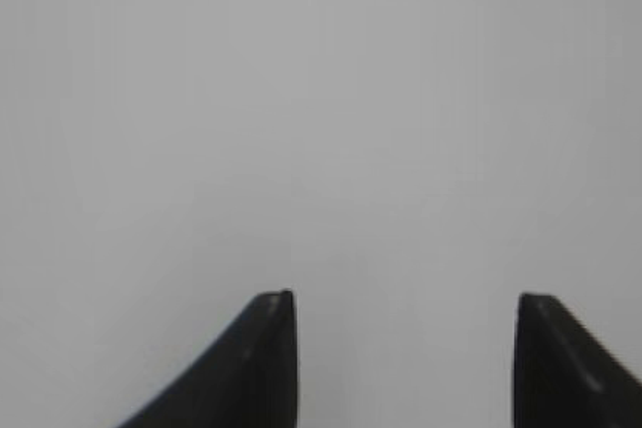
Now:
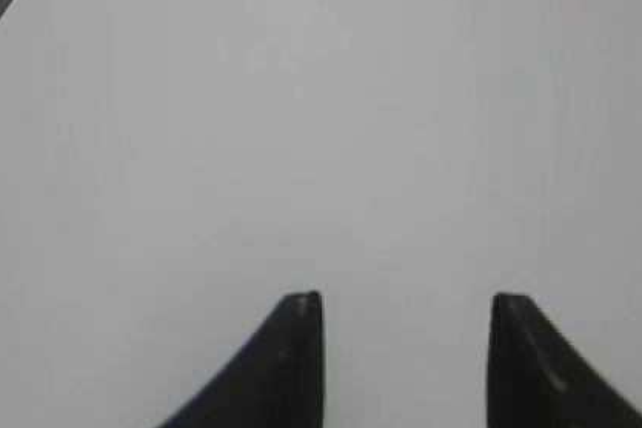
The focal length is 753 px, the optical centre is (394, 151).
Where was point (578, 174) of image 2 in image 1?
[565, 118]
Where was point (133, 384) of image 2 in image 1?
[105, 357]
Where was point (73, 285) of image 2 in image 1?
[38, 256]
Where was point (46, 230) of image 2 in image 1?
[7, 197]
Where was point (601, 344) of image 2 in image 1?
[589, 296]
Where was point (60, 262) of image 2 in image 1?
[24, 232]
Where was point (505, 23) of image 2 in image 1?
out of view
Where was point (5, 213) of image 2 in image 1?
out of view
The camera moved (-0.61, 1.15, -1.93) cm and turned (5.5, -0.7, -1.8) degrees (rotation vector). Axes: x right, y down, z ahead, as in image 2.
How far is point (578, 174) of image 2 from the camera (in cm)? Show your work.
Same point in image 1: (565, 118)
Lens distortion: small
Without the rotation = (565, 118) rotated by (-5.5, 0.7, 1.8) degrees = (575, 196)
Parallax in y = 196 − 174 = 22 px
Pixels from centre = 196 − 151 = 45 px
Depth = (focal length × move down − pixels from centre × move ahead) / parallax = (753 × 1.15 − 45 × (-1.93)) / 22 = (865.95 − (-86.85)) / 22 = 952.8 / 22 = 43.3 cm
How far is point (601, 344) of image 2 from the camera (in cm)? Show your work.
Same point in image 1: (589, 296)
Lens distortion: small
Without the rotation = (589, 296) rotated by (-5.5, 0.7, 1.8) degrees = (598, 380)
Parallax in y = 380 − 344 = 36 px
Pixels from centre = 380 − 151 = 229 px
Depth = (focal length × move down − pixels from centre × move ahead) / parallax = (753 × 1.15 − 229 × (-1.93)) / 36 = (865.95 − (-441.97)) / 36 = 1307.92 / 36 = 36.3 cm
